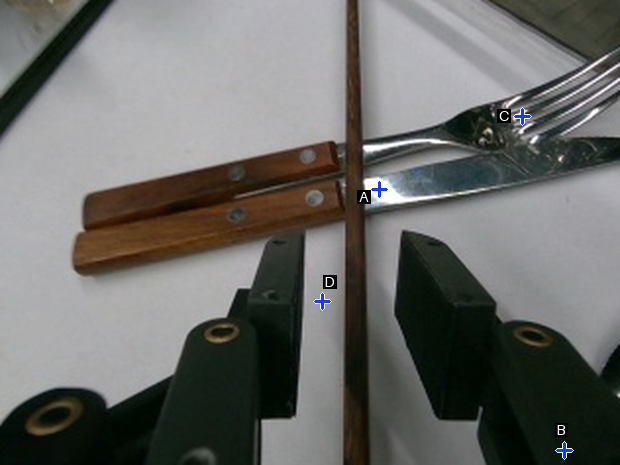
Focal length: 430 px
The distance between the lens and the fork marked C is 0.152 metres.
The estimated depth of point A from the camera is 0.146 metres.
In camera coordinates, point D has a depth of 0.137 metres.
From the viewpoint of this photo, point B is 0.047 metres away.
